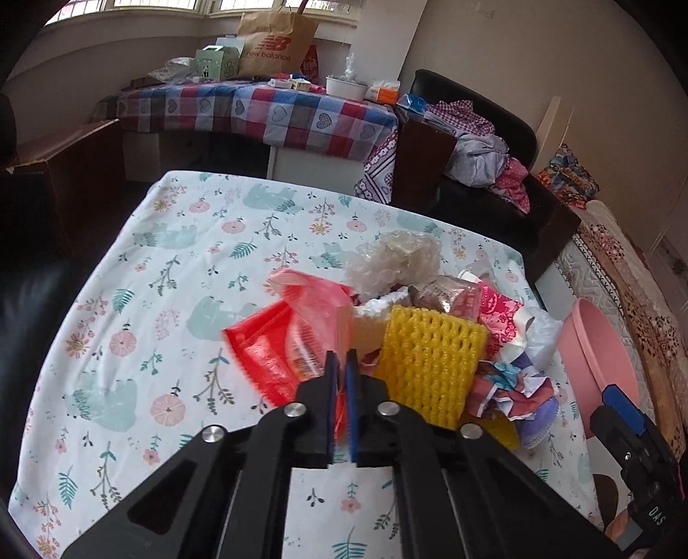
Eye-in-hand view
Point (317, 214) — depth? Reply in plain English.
Point (317, 214) sits 28.1 cm from the camera.
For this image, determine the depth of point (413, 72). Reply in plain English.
The distance from the camera to point (413, 72) comes out to 99.0 cm.
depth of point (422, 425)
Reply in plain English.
Point (422, 425) has a depth from the camera of 6.8 cm.
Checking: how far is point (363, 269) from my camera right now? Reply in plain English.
Point (363, 269) has a depth from the camera of 17.2 cm.
